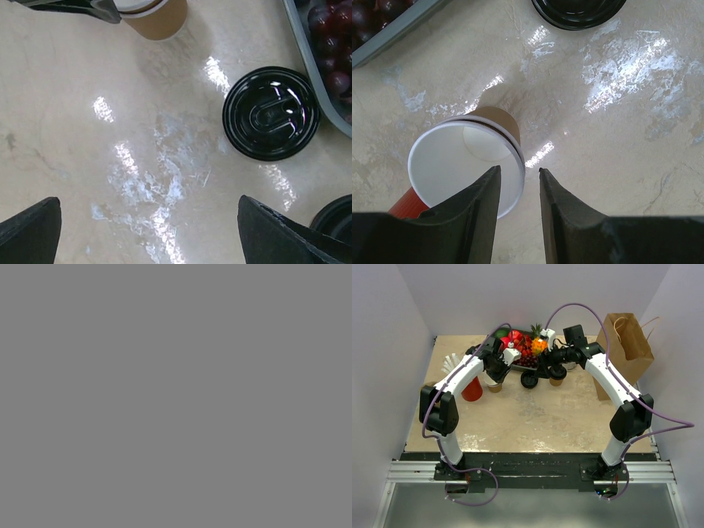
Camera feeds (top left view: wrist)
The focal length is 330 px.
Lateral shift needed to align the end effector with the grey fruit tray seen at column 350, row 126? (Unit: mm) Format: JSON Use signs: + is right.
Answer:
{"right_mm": 165}
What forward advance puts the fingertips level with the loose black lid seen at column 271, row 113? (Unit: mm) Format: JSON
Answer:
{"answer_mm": 167}
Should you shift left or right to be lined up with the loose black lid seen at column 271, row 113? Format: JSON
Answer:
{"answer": "right"}
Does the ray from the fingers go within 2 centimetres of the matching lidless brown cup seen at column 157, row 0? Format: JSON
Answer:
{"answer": true}
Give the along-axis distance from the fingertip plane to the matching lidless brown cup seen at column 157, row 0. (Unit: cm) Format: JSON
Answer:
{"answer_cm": 21.6}
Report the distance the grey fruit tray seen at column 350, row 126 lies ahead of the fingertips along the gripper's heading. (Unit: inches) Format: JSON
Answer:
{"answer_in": 4.5}
